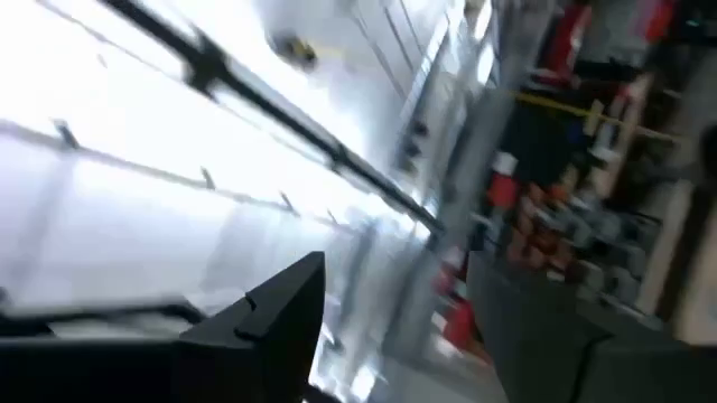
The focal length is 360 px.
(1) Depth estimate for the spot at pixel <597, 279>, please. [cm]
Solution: 206.2
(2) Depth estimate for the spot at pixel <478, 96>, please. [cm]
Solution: 517.5
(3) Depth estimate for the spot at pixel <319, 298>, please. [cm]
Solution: 9.3
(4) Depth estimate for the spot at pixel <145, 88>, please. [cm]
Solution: 152.2
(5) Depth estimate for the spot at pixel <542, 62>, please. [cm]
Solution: 479.7
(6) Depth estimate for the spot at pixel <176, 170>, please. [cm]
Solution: 179.4
